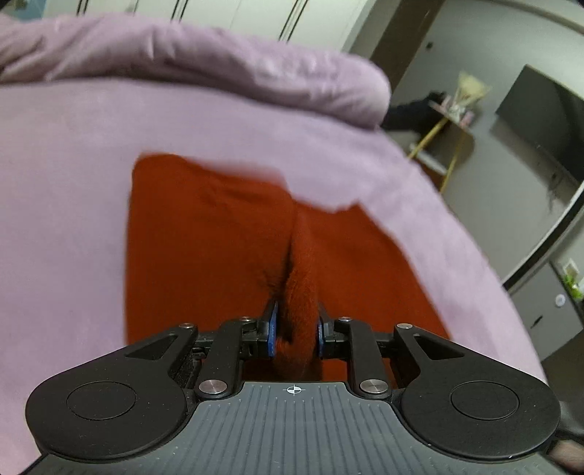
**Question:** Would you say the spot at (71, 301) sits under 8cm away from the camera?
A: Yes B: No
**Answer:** B

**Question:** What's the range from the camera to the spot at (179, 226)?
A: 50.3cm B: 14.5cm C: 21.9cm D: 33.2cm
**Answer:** C

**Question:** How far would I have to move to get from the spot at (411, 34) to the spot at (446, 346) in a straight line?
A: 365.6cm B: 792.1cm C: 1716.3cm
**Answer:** A

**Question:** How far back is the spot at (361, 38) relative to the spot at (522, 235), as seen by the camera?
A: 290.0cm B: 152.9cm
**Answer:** B

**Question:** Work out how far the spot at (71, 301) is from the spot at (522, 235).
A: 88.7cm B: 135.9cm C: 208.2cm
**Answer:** C

